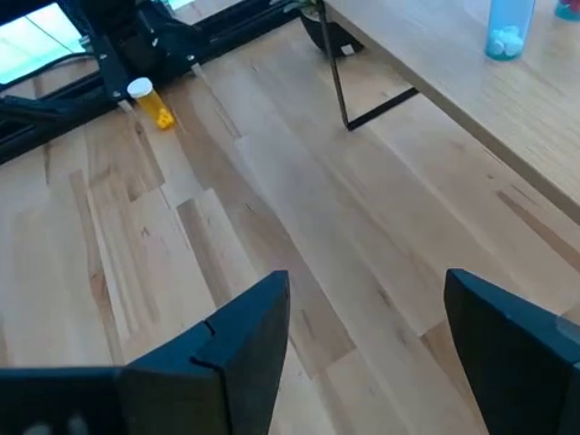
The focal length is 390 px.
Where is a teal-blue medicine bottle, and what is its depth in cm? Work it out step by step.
Pixel: (512, 41)
Endpoints: (489, 26), (527, 31)
Span in the image = √((527 − 489)² + (31 − 26)²) = 38 px
Real span ≈ 2.2 cm
Distance = focal length × real span / span in the image = 390 × 2.2 / 38 = 22.6 cm
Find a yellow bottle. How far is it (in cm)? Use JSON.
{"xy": [141, 91], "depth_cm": 43.8}
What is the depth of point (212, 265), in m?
0.368
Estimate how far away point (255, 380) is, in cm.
7.4
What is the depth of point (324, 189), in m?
0.392
